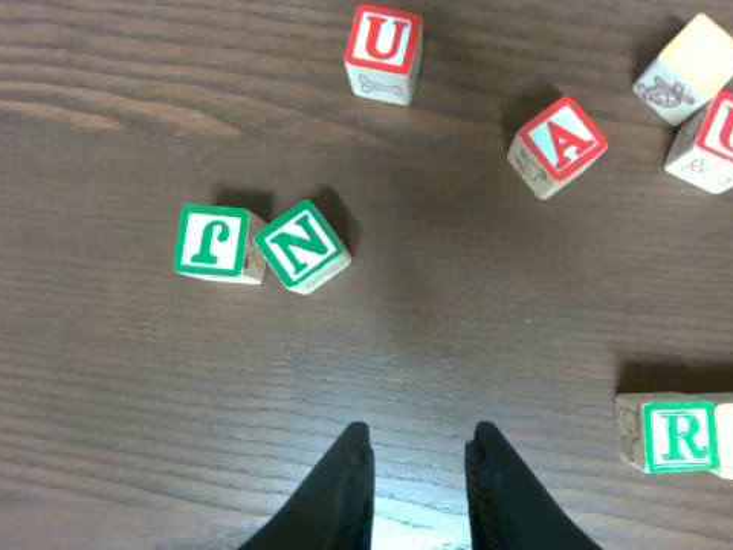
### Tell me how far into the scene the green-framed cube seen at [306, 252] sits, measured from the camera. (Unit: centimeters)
21.1cm

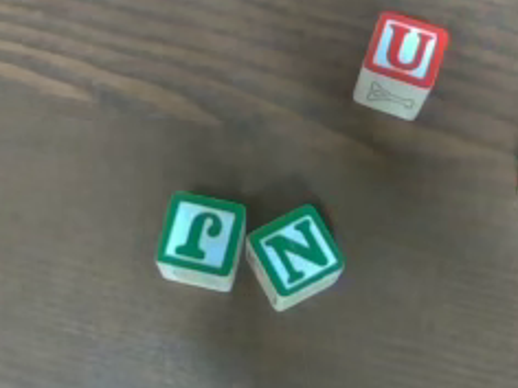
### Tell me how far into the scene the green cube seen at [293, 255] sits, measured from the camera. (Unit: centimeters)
27.4cm

